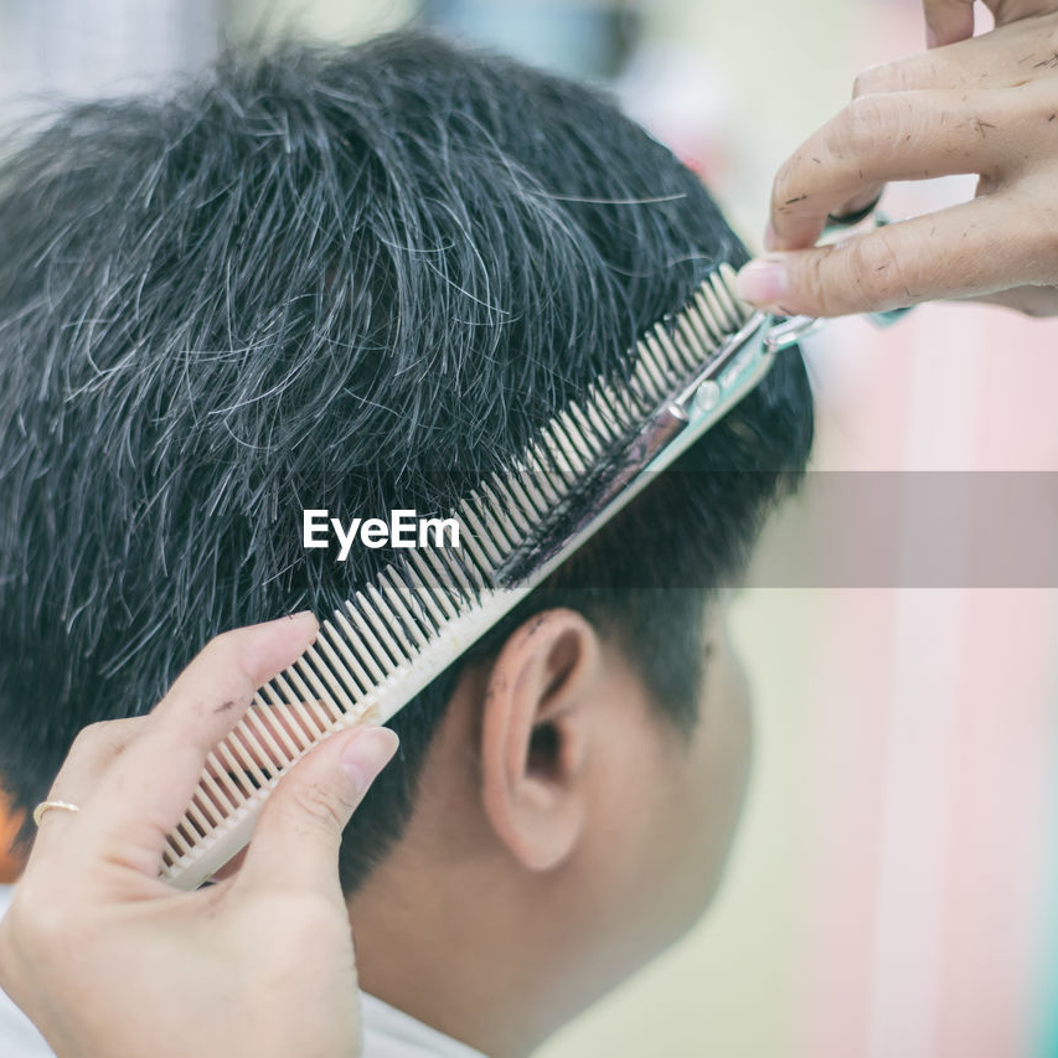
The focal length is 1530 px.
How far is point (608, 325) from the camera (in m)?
0.365
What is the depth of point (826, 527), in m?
0.449
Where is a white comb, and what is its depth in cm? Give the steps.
Pixel: (481, 561)
Opposite edges: (163, 856), (758, 313)
Size in pixels = √((758 - 163)² + (856 - 313)²) = 806 px
True size ≈ 18.0 cm
Depth = focal length × true size / size in pixels = 1530 × 18.0 / 806 = 34.2 cm
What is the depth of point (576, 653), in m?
0.377
